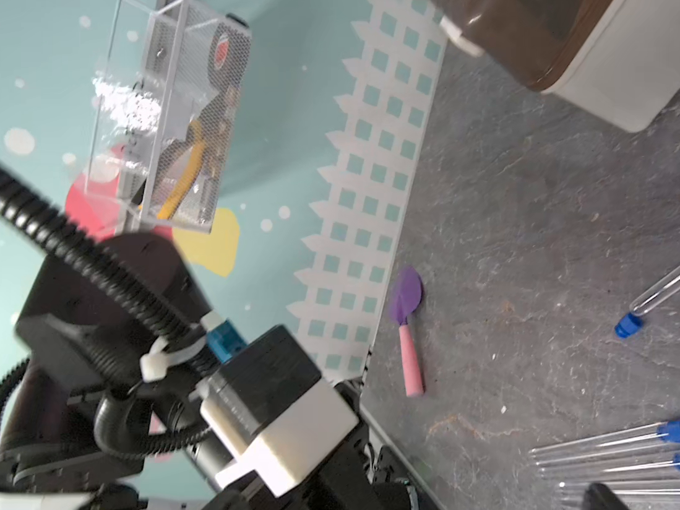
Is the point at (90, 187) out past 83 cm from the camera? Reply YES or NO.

NO

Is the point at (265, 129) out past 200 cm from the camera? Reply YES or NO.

NO

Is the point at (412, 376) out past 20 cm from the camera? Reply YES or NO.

YES

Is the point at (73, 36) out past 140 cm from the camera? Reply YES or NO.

NO

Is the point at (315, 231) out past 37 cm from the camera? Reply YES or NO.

YES

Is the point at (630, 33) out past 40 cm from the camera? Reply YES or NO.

NO

